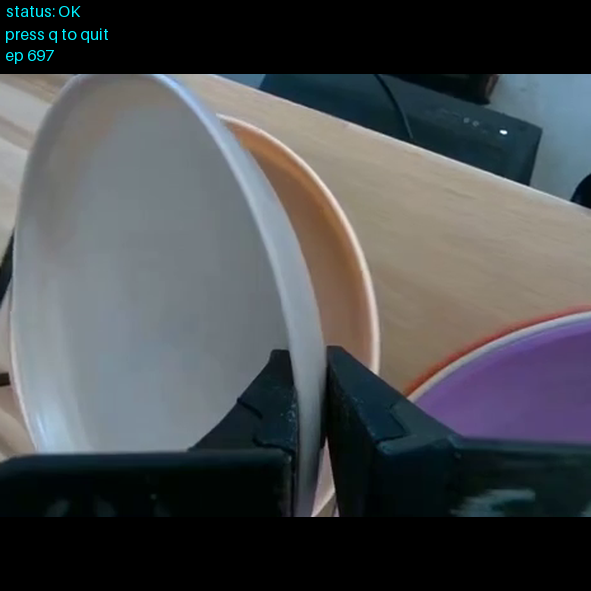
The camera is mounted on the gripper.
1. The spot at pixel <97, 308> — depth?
17.3 centimetres
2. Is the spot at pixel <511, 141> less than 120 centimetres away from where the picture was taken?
yes
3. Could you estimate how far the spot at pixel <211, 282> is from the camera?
13.2 centimetres
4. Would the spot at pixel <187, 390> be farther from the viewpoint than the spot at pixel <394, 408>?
yes
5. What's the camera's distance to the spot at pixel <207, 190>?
12.2 centimetres
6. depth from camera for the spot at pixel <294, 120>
19.4 centimetres
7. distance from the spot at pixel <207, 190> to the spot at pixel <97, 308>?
8.7 centimetres
